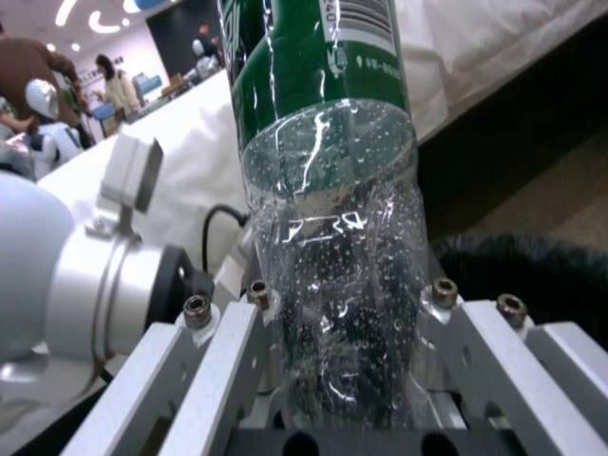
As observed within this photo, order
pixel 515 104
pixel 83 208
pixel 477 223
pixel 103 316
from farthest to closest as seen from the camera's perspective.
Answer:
pixel 477 223 > pixel 515 104 > pixel 83 208 > pixel 103 316

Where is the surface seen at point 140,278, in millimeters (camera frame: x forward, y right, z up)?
(197, -106, -25)

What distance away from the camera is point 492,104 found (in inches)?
25.34

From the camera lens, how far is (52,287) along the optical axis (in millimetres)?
180

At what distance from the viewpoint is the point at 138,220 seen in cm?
42.0

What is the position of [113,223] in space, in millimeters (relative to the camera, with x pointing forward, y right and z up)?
(202, -127, 2)

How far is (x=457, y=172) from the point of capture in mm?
675

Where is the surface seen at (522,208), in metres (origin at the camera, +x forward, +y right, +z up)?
(0.873, 0.621, 0.042)

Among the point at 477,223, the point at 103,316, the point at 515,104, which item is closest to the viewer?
the point at 103,316

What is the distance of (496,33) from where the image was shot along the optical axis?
54.2 cm

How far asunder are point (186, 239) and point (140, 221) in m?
0.063

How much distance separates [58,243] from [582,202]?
3.501 ft

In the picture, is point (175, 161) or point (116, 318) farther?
point (175, 161)

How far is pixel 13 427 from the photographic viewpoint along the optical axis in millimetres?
431

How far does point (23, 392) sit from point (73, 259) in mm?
70

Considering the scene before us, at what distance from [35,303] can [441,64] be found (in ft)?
1.850

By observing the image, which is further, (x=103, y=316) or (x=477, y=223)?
(x=477, y=223)

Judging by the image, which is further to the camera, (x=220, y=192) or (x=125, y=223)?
(x=220, y=192)

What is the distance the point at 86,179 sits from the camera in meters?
0.403

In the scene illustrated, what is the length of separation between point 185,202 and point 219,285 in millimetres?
256

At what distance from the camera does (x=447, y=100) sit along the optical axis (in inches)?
21.57

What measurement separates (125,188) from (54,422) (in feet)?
1.415

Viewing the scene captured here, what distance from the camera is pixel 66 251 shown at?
0.186 metres
